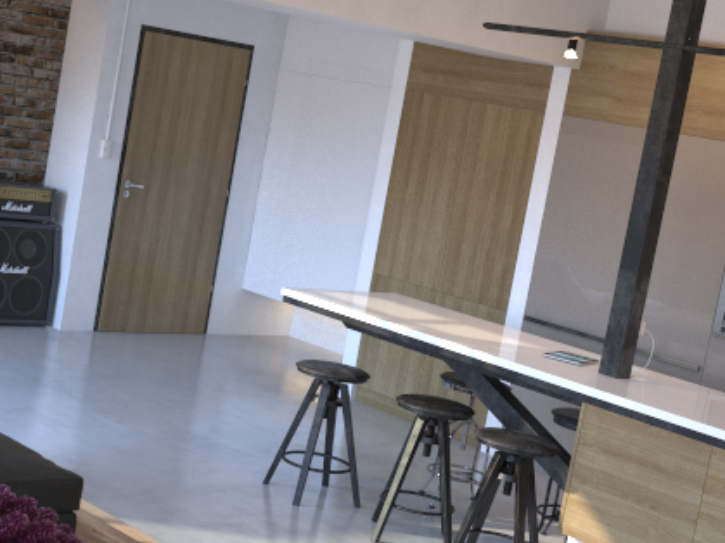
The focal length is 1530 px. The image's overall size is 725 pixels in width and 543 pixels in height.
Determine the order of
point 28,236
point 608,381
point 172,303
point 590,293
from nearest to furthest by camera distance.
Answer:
point 608,381 → point 590,293 → point 28,236 → point 172,303

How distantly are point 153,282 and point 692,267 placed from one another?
4205 mm

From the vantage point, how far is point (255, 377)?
9921mm

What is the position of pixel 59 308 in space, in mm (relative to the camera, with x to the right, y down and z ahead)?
(-2059, 253, 10333)

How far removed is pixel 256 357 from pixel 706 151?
3.86 metres

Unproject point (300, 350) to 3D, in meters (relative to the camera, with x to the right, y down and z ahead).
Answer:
(-0.46, 0.58, 11.26)

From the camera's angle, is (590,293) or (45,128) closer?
(590,293)

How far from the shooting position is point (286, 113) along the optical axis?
1112 cm

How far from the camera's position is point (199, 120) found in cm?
1077

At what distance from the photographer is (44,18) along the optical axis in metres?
10.3

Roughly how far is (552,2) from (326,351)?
3904mm

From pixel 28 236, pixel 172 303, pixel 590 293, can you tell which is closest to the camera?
pixel 590 293

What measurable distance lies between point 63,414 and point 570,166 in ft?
10.2

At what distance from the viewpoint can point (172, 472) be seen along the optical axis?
725cm

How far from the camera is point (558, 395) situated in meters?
6.83

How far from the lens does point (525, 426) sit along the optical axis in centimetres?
696

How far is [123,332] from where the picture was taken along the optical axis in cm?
1067

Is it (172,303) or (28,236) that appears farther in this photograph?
(172,303)

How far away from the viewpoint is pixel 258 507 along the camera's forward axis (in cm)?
694

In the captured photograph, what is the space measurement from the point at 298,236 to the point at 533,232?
262cm

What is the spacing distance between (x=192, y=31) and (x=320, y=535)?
491cm

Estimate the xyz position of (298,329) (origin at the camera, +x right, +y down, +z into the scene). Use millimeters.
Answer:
(-493, 444, 11739)

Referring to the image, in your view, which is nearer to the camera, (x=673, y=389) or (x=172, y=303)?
(x=673, y=389)
